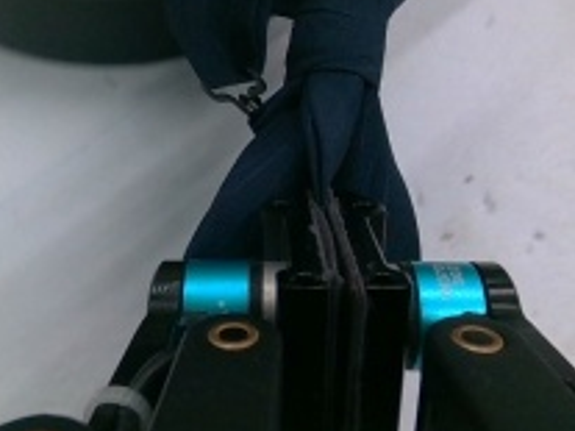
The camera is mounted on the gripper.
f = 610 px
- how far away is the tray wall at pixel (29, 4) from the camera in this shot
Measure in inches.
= 6.1
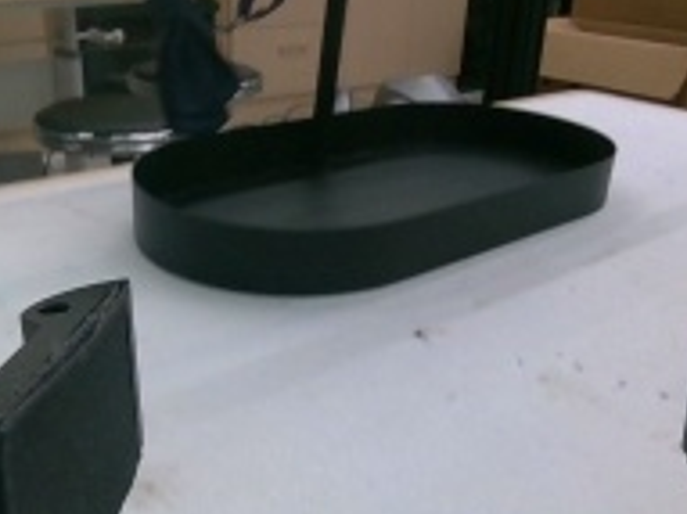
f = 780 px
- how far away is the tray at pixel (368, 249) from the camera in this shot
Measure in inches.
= 12.7
